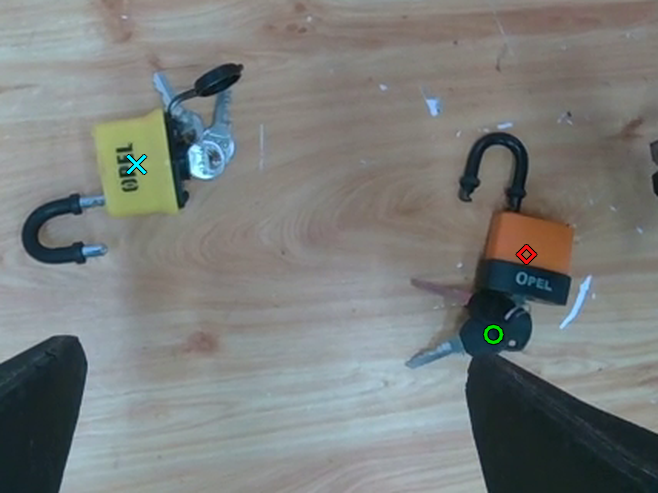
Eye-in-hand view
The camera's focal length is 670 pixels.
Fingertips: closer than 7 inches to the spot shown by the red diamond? no
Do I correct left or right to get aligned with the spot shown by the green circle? Easy: right.
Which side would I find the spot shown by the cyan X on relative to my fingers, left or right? Going by the photo, left.
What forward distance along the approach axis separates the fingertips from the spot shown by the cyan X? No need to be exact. Around 6 inches forward.
